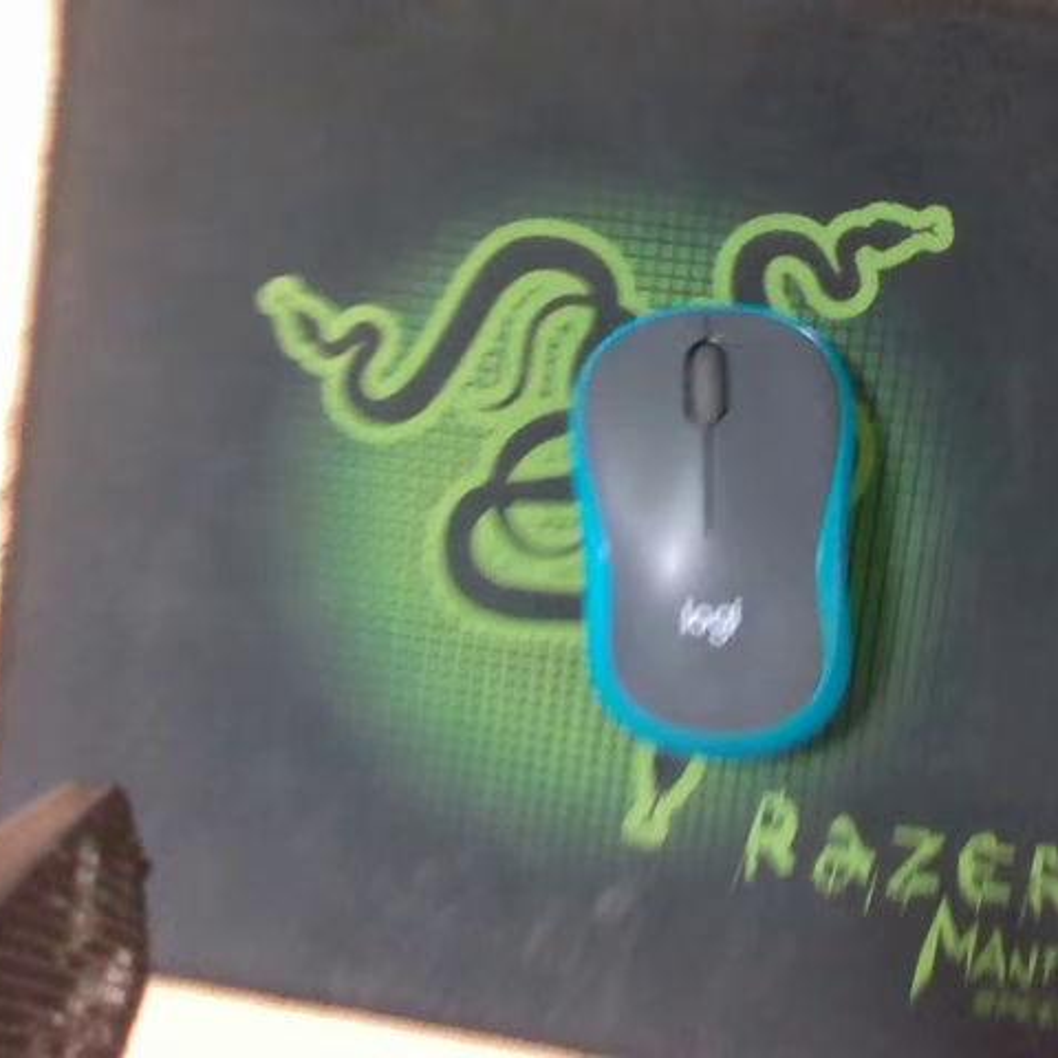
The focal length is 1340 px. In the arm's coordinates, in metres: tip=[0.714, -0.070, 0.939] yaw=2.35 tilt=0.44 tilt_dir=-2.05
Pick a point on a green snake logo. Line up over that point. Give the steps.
Green snake logo: at (541, 287)
Going straight down, the gripper lands at: (698, 693)
Offset right in the image ~ -0.037 m
Offset up in the image ~ 0.089 m
Image right, in the arm's axes = (cos(yaw), sin(yaw)) = (cos(2.35), sin(2.35)) = (-0.703, 0.711)
Image up, in the arm's axes = (-sin(yaw), cos(yaw)) = (-0.711, -0.703)
Move = offset right * image right + offset up * image up = -0.037 * (-0.703, 0.711) + 0.089 * (-0.711, -0.703) = (-0.037, -0.089) m
Goal = tip + move = (0.714, -0.070) + (-0.037, -0.089) = (0.677, -0.159) m
Length of the move = sqrt((-0.037)**2 + (-0.089)**2) = 0.096 m
Lined up before the move (within 0.02 m)? 0.096 >= 0.02, so no
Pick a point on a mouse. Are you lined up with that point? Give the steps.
Mouse: at (713, 417)
Going straight down, the gripper lands at: (698, 693)
Offset right in the image ~ 0.002 m
Offset up in the image ~ 0.055 m
Image right, in the arm's axes = (cos(yaw), sin(yaw)) = (cos(2.35), sin(2.35)) = (-0.703, 0.711)
Image up, in the arm's axes = (-sin(yaw), cos(yaw)) = (-0.711, -0.703)
Move = offset right * image right + offset up * image up = 0.002 * (-0.703, 0.711) + 0.055 * (-0.711, -0.703) = (-0.041, -0.037) m
Goal = tip + move = (0.714, -0.070) + (-0.041, -0.037) = (0.673, -0.107) m
Length of the move = sqrt((-0.041)**2 + (-0.037)**2) = 0.055 m
Lined up (within 0.02 m)? 0.055 >= 0.02, so no
